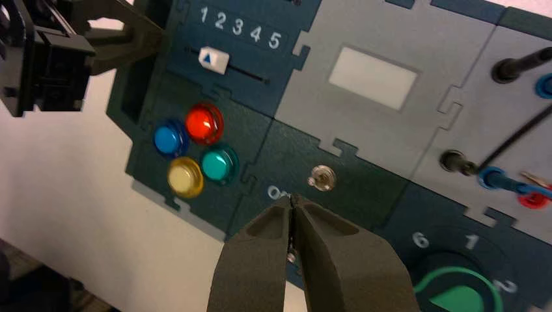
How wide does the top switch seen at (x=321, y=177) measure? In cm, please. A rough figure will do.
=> 2 centimeters
